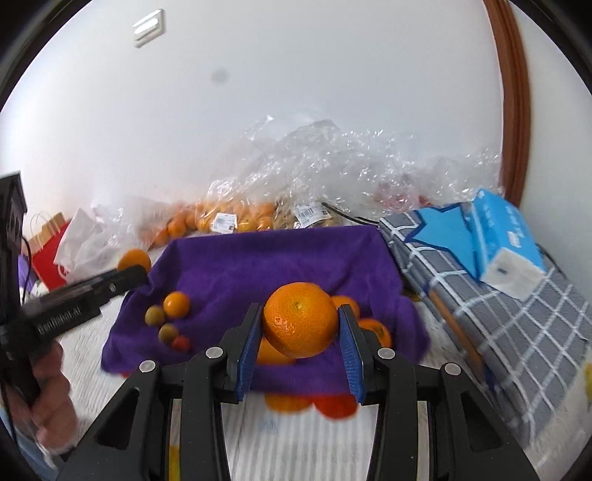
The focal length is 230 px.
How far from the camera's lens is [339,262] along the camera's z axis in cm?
29.0

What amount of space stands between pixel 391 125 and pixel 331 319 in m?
0.41

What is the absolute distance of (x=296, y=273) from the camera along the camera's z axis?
0.29m

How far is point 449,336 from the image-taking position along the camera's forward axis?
0.601ft

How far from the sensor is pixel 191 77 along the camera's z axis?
0.32 m

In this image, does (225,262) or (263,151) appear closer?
(225,262)

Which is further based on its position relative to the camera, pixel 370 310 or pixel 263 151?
pixel 263 151

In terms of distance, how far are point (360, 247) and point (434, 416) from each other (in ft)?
0.81

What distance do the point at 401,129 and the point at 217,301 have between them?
0.44 meters

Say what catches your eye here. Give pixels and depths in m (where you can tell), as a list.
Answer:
- purple cloth (259, 266): 0.313 m
- checked grey cloth (518, 333)
- tissue pack (509, 246)
- white wall (296, 93): 0.348 m
- red paper bag (48, 255)

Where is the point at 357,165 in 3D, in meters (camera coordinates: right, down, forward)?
(0.103, -0.155, 0.382)

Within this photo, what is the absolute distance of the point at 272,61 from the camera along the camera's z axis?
1.016 feet

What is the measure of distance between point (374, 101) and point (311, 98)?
119 millimetres

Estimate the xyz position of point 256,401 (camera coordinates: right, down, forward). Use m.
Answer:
(-0.040, 0.133, 0.169)

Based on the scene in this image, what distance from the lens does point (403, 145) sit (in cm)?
37.4

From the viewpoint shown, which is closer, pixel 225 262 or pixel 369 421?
pixel 369 421

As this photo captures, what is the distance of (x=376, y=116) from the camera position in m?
0.36

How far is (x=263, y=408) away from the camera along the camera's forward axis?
16.4cm
